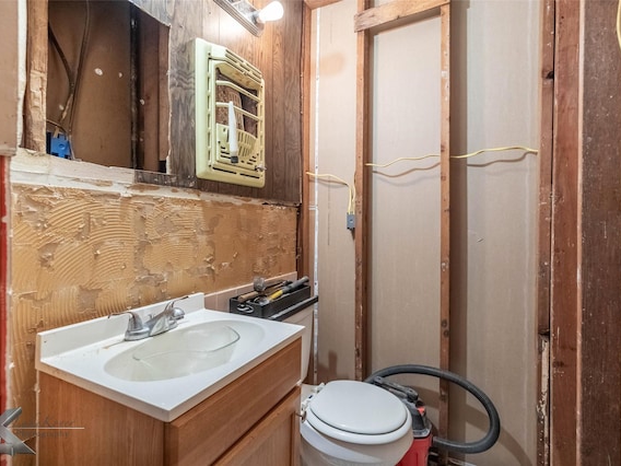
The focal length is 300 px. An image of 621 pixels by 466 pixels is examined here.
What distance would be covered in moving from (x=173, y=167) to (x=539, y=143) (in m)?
1.43

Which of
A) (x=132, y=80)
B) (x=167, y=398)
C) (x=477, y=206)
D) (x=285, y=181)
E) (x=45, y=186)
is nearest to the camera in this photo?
(x=167, y=398)

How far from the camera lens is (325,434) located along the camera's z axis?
3.35 ft

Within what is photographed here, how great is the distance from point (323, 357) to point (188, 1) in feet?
5.75

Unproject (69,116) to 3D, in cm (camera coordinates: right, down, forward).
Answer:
(-80, -39, 103)

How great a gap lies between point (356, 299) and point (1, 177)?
4.47 feet

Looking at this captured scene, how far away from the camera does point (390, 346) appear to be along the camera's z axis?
1580 millimetres

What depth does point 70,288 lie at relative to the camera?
791 mm

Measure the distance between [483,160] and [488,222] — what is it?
0.95ft

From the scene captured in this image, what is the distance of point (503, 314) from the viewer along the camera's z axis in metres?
1.34

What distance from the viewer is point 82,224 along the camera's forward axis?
813 mm

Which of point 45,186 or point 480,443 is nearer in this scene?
point 45,186

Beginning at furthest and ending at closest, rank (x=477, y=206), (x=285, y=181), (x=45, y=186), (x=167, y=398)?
(x=285, y=181)
(x=477, y=206)
(x=45, y=186)
(x=167, y=398)

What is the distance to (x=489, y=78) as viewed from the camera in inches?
53.7

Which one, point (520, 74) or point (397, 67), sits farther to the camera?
point (397, 67)

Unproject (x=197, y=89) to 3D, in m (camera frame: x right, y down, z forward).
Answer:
(-0.41, -0.53, 1.13)

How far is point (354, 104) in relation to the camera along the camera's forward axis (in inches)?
65.5

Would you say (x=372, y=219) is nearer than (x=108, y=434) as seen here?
No

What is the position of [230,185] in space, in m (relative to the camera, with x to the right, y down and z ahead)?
(-0.34, -0.20, 1.29)

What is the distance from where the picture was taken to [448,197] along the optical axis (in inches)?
54.0

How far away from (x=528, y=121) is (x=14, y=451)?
195 centimetres

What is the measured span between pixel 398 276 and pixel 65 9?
5.59 feet

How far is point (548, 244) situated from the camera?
1.18 m
